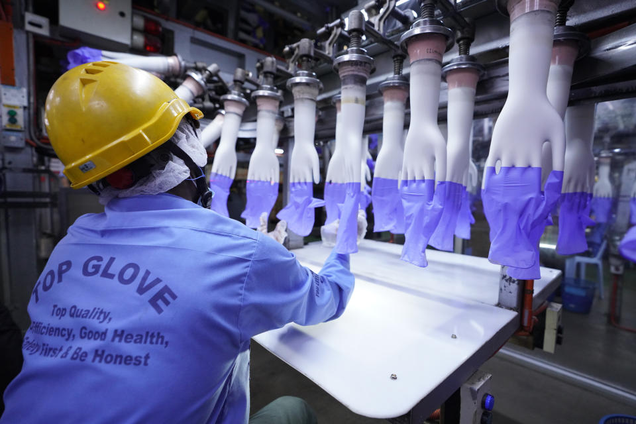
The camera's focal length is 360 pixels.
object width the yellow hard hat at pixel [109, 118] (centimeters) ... 20.2
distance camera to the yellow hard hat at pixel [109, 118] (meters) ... 0.670
